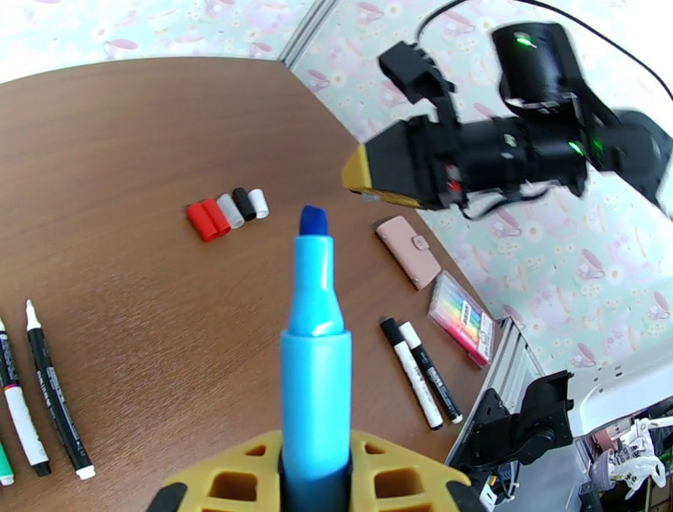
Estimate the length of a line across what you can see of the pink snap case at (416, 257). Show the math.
Physical span ≈ 10.7 cm
Endpoints: (388, 219), (433, 280)
Apparent span = √((433 - 388)² + (280 - 219)²) = 76 px
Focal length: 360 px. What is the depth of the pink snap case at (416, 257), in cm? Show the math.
Depth = focal length · physical span / apparent span = 360 · 10.7 / 76 = 50.7 cm
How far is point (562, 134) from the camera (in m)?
0.196
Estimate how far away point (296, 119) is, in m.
0.548
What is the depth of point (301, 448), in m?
0.062
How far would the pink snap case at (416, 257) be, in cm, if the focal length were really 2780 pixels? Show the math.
Depth = focal length · physical span / apparent span = 2780 · 10.7 / 76 = 391.4 cm
